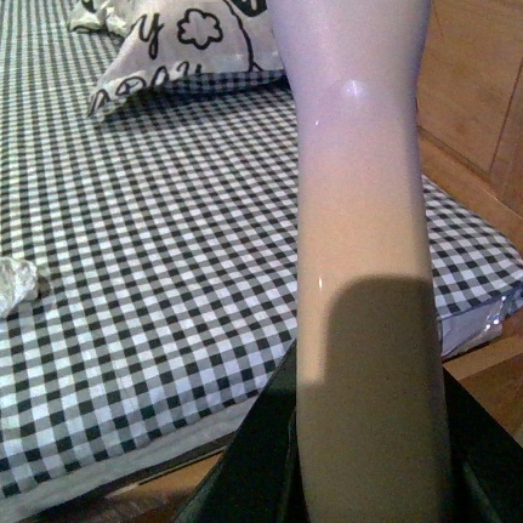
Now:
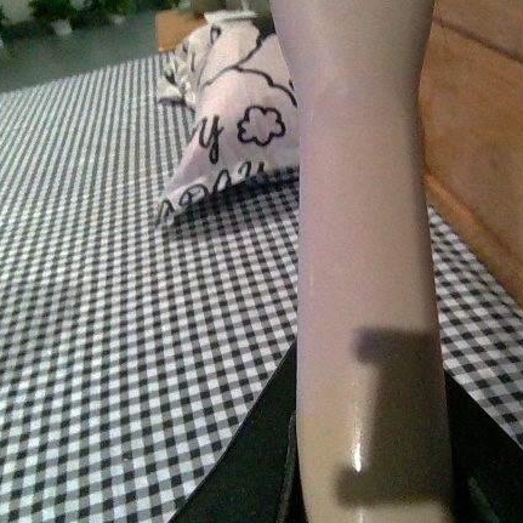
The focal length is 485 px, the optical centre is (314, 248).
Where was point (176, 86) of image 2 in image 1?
[94, 13]
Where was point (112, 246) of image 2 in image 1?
[38, 135]
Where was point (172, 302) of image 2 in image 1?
[113, 176]
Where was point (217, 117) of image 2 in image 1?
[158, 14]
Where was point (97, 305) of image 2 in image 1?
[29, 179]
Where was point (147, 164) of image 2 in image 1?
[67, 76]
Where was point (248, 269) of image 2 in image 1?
[187, 154]
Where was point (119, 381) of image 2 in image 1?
[64, 231]
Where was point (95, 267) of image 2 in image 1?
[21, 150]
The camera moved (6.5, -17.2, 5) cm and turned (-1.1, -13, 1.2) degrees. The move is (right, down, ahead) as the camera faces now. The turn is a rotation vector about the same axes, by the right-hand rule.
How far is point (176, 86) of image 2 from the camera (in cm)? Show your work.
Match in image 1: (94, 13)
Lens distortion: small
With the camera's turn undone = (94, 13) rotated by (1.1, 13, -1.2) degrees = (210, 22)
Disparity in y = 22 - 86 = -64 px
Pixels from centre = 22 - 248 = -226 px
Depth = (focal length × move down - pixels from centre × move ahead) / disparity = (485 × (-17.2) - (-226) × 5) / (-64) = (-8342 - (-1130)) / (-64) = -7212 / (-64) = 112.7 cm
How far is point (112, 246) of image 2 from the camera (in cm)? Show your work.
Match in image 1: (38, 135)
Lens distortion: small
With the camera's turn undone = (38, 135) rotated by (1.1, 13, -1.2) degrees = (166, 140)
Disparity in y = 140 - 246 = -106 px
Pixels from centre = 140 - 248 = -108 px
Depth = (focal length × move down - pixels from centre × move ahead) / disparity = (485 × (-17.2) - (-108) × 5) / (-106) = (-8342 - (-540)) / (-106) = -7802 / (-106) = 73.6 cm
